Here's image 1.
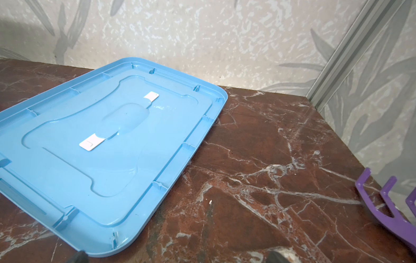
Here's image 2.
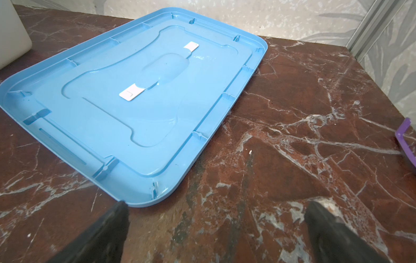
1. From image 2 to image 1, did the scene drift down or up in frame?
Down
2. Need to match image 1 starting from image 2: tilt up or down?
Up
